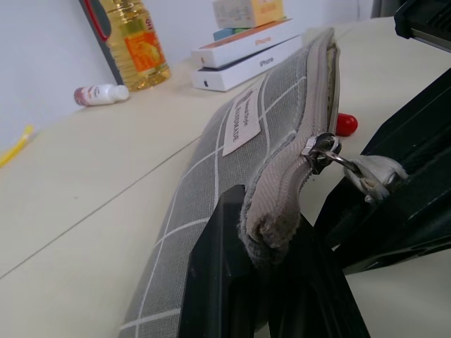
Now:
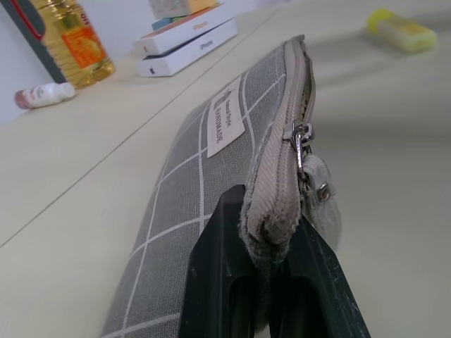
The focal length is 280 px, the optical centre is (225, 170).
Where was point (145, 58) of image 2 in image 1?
[201, 69]
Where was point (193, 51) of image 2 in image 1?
[251, 68]
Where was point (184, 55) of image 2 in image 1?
[242, 71]
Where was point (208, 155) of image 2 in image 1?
moved
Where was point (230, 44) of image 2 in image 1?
hidden
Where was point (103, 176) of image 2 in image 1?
[135, 198]
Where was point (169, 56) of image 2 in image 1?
[225, 71]
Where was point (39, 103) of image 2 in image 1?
[95, 101]
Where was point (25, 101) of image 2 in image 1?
[82, 98]
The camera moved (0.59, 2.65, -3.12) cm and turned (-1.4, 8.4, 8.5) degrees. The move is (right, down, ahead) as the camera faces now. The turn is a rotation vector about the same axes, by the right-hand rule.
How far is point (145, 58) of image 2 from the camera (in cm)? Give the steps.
Match in image 1: (201, 69)
Lens distortion: small
With the camera's turn undone = (201, 69) rotated by (1.4, -8.4, -8.5) degrees = (143, 66)
Parallax in y = 66 - 58 = 8 px, too small to triangulate
Depth by eye ≈ 46.6 cm
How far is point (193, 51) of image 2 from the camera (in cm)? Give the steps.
Match in image 1: (251, 68)
Lens distortion: small
With the camera's turn undone = (251, 68) rotated by (1.4, -8.4, -8.5) degrees = (194, 60)
Parallax in y = 60 - 51 = 9 px, too small to triangulate
Depth by eye ≈ 45.2 cm
